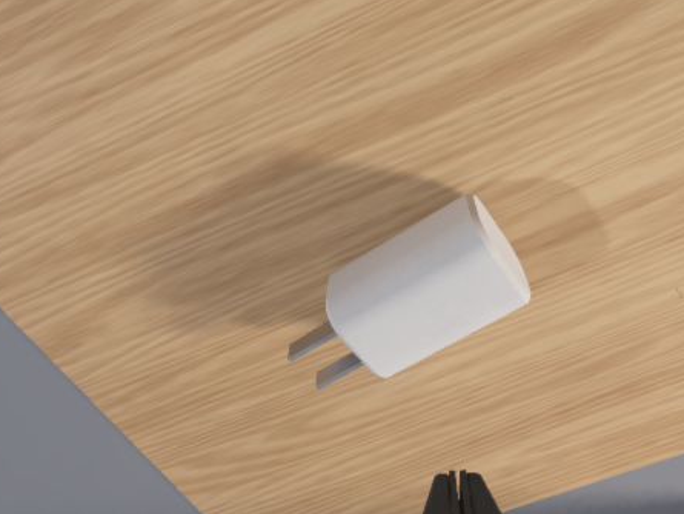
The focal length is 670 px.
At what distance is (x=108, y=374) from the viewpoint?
8.78 inches

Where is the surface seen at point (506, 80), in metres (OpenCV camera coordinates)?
(0.041, -0.044, 0.167)

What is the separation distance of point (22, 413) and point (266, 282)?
100mm

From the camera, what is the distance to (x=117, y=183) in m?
0.19

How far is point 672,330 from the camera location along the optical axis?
0.21m

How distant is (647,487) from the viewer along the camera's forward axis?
9.69 inches

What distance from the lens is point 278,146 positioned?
0.587 feet

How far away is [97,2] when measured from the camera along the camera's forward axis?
162mm

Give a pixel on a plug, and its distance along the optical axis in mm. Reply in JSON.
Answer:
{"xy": [418, 293], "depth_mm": 170}

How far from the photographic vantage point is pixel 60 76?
0.563 ft

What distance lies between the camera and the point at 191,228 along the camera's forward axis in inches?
7.60

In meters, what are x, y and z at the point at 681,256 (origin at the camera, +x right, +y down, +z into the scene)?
(0.100, 0.000, 0.192)
